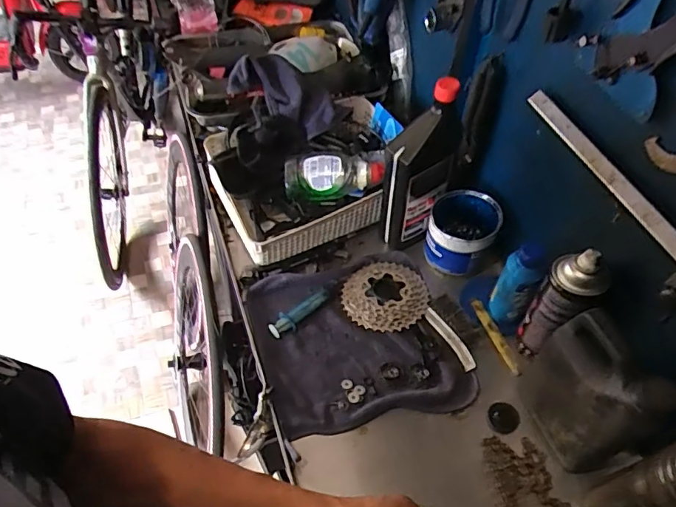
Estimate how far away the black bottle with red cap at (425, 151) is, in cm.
71.7
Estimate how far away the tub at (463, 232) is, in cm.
75.7
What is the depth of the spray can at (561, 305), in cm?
61.9
